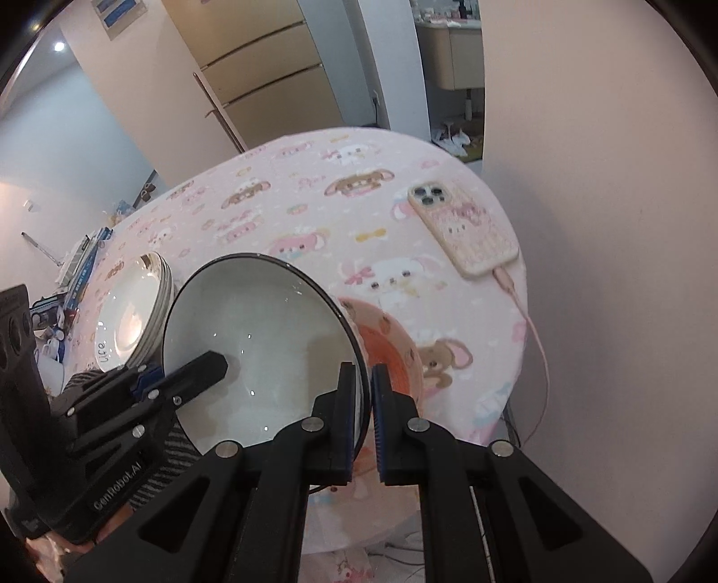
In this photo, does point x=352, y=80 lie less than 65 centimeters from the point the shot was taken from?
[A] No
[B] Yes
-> A
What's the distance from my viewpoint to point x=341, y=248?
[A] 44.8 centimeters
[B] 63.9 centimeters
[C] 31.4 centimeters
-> C
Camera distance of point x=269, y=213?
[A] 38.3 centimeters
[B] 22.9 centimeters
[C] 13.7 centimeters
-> A
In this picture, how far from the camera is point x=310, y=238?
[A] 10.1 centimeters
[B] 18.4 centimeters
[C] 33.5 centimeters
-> C
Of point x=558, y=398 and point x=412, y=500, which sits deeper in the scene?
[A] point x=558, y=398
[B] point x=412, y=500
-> A
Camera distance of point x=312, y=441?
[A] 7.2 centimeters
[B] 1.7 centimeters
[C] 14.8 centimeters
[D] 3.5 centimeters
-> A
